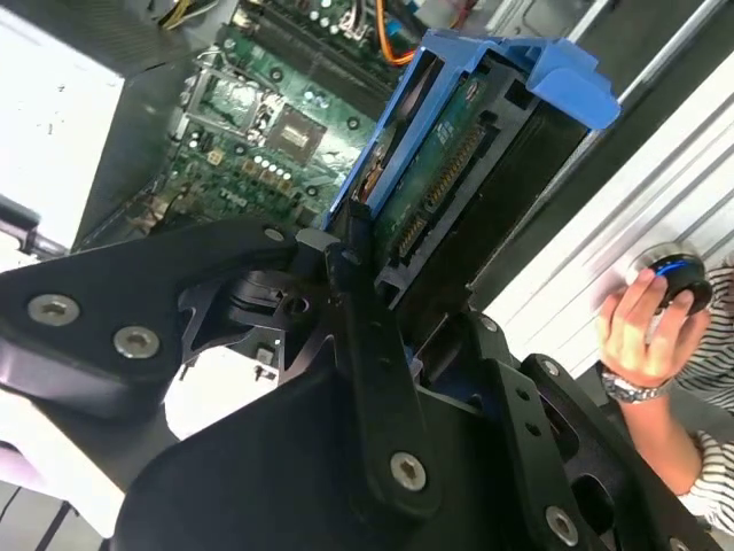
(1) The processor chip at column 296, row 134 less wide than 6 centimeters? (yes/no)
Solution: yes
